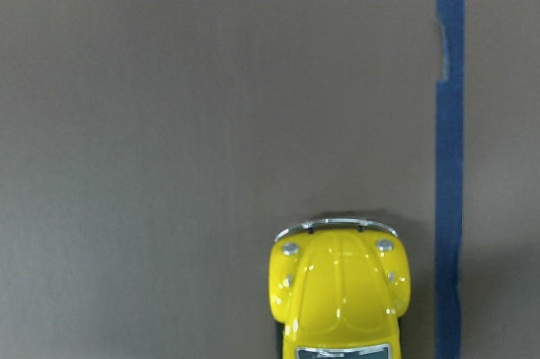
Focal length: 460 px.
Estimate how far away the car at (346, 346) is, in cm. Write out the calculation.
True size ~ 3.7 cm
Edges: (282, 346), (400, 346)
Size in the image = 400 - 282 = 118 px
Distance from the camera = focal length * true size / size in the image = 460 * 3.7 / 118 = 14.4 cm
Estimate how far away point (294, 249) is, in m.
0.15
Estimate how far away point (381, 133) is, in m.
0.16
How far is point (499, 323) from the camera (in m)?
0.17
